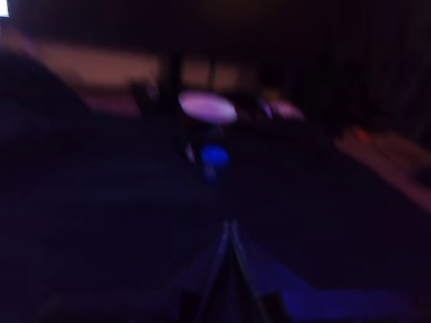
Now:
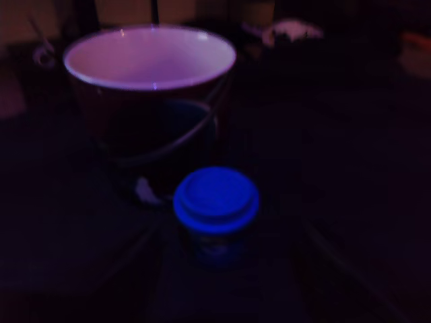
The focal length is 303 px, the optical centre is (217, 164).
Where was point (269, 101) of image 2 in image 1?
[254, 140]
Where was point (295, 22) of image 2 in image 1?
[288, 104]
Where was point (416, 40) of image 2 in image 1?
[359, 133]
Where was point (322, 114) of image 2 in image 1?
[276, 152]
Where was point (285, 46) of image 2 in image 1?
[277, 117]
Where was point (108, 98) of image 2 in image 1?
[191, 117]
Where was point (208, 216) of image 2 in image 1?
[211, 159]
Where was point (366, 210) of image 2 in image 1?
[271, 185]
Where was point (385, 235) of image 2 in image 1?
[273, 192]
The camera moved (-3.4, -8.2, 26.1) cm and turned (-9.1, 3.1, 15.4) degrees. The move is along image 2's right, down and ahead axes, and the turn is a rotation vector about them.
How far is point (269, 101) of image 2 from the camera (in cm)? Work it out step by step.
In image 1: (254, 140)
Lens distortion: small
With the camera's turn undone = (254, 140) rotated by (9.1, -3.1, -15.4) degrees = (224, 84)
Disparity in x = 224 - 269 = -45 px
Pixels from centre = 224 - 217 = 7 px
Depth = (focal length × move right - pixels from centre × move ahead) / disparity = (303 × (-3.4) - 7 × 26.1) / (-45) = (-1030.2 - 182.7) / (-45) = -1212.9 / (-45) = 27.0 cm
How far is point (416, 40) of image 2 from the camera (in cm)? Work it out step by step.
In image 1: (359, 133)
Lens distortion: small
With the camera's turn undone = (359, 133) rotated by (9.1, -3.1, -15.4) degrees = (325, 49)
Disparity in x = 325 - 416 = -91 px
Pixels from centre = 325 - 217 = 108 px
Depth = (focal length × move right - pixels from centre × move ahead) / disparity = (303 × (-3.4) - 108 × 26.1) / (-91) = (-1030.2 - 2818.8) / (-91) = -3849 / (-91) = 42.3 cm
